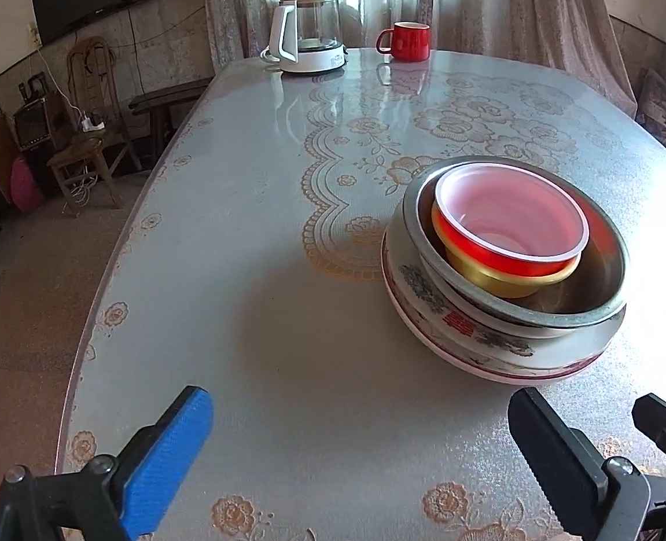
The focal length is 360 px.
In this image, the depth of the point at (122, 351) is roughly 0.248 m.
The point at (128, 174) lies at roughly 1.963 m from the camera.
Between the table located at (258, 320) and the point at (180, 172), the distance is 0.262 m.
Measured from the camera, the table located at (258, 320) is 0.262 m away.
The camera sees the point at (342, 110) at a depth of 0.502 m.
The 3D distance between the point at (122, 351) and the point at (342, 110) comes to 0.438 m.
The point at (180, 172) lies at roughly 0.413 m from the camera.
